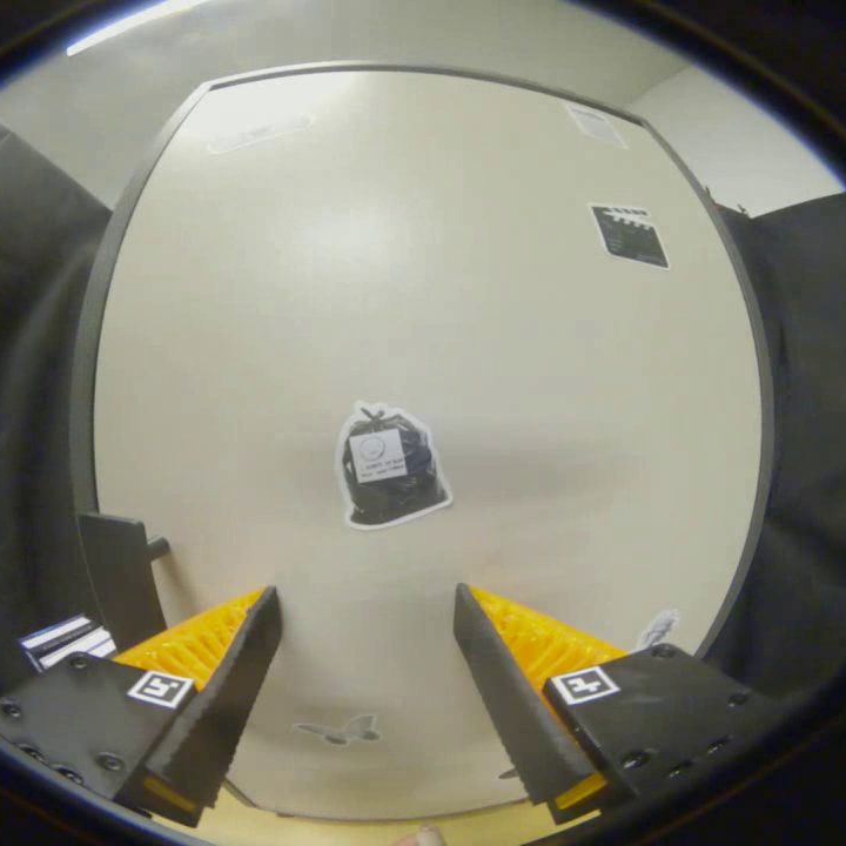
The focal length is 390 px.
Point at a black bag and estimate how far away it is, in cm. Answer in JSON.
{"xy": [387, 497], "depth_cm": 15.7}
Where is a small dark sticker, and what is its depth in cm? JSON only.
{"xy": [632, 242], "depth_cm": 15.6}
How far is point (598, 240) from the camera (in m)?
0.16
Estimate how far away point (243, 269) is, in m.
0.17
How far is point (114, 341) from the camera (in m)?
0.17
